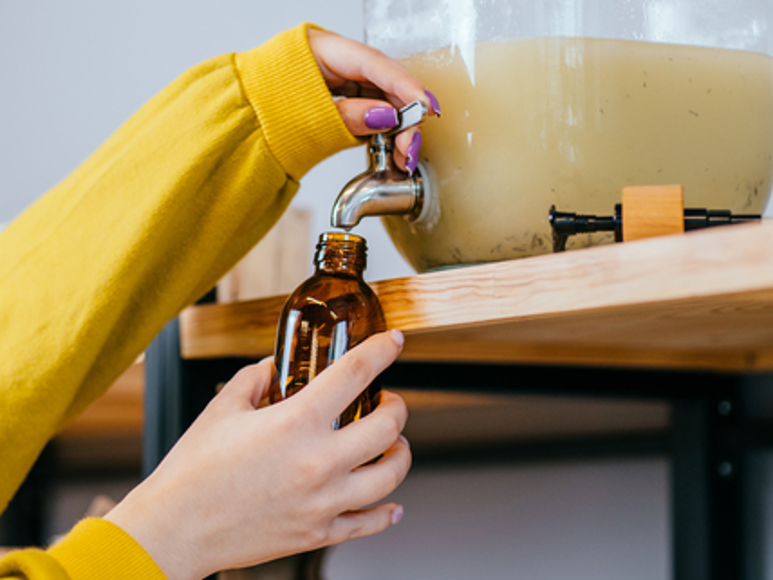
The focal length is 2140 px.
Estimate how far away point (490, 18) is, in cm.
114.9
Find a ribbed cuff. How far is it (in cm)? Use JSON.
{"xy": [293, 102], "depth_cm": 119.5}
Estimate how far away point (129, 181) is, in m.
1.243
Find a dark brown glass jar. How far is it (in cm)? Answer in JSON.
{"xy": [327, 322], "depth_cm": 110.4}
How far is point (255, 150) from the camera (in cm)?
121.7
